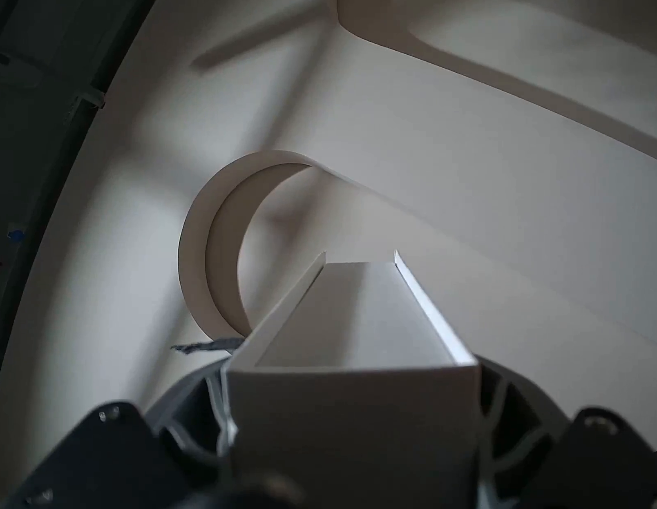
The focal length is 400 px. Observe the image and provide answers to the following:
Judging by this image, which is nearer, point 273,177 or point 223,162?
point 223,162

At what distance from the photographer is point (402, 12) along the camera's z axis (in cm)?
155.9

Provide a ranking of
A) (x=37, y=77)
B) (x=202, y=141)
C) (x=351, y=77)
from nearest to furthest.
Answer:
(x=351, y=77)
(x=202, y=141)
(x=37, y=77)

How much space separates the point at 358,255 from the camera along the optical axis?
1.573m

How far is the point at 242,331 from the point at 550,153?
1381 millimetres

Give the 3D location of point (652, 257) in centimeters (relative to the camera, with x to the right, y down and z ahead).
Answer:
(97.5, 1.7, 106.1)

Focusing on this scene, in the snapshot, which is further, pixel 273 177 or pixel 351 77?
pixel 273 177

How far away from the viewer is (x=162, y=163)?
171.2 centimetres

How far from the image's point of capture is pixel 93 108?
6.186ft

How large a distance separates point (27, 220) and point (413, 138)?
78.99 inches

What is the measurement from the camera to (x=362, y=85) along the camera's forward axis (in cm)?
140.6

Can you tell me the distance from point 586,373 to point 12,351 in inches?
107.87

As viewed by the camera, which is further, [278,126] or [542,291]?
[278,126]

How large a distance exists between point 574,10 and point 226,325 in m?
1.905

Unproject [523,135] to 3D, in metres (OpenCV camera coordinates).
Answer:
(0.627, -0.380, 1.205)

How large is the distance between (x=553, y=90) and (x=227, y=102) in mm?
1279

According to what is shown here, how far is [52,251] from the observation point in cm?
194.1

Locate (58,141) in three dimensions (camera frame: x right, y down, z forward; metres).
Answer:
(-1.408, -0.574, 1.951)

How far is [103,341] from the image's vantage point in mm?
1774

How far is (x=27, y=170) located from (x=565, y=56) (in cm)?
407.6

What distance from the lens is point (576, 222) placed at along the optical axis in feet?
3.751

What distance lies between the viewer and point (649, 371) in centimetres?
118.6

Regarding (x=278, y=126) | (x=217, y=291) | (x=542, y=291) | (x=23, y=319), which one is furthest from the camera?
(x=23, y=319)
